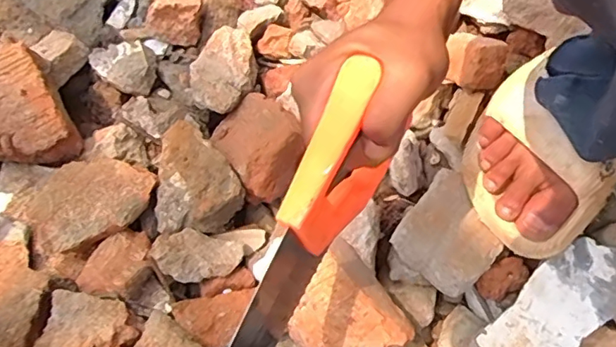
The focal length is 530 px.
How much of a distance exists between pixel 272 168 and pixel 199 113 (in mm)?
108

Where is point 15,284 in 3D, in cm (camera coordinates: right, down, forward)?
(-22.8, 8.7, 41.7)

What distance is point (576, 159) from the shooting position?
400 mm

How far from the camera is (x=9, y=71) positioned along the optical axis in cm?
45.2

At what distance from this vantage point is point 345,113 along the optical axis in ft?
0.909

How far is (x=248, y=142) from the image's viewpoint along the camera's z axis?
47.4cm

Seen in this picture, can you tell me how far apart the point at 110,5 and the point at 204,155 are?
0.220m

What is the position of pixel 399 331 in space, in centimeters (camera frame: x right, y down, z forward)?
(6.5, 11.1, 37.5)

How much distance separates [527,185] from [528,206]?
0.016 meters

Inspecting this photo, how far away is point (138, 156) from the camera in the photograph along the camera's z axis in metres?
0.487

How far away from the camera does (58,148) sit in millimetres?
479

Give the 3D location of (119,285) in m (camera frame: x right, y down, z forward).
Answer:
(-0.148, 0.088, 0.419)

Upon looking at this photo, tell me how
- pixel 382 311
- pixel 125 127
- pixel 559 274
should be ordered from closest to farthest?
1. pixel 382 311
2. pixel 559 274
3. pixel 125 127

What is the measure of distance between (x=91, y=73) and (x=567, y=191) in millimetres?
455

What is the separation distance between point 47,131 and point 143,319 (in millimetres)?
183

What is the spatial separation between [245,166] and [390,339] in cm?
18.7

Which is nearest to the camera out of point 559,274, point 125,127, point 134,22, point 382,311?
point 382,311

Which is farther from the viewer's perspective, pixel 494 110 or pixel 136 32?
pixel 136 32

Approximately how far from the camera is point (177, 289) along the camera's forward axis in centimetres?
47.4

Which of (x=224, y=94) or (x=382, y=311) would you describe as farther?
(x=224, y=94)

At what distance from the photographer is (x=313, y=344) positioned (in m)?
0.400

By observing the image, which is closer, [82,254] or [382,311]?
[382,311]

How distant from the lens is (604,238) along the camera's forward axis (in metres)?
0.442
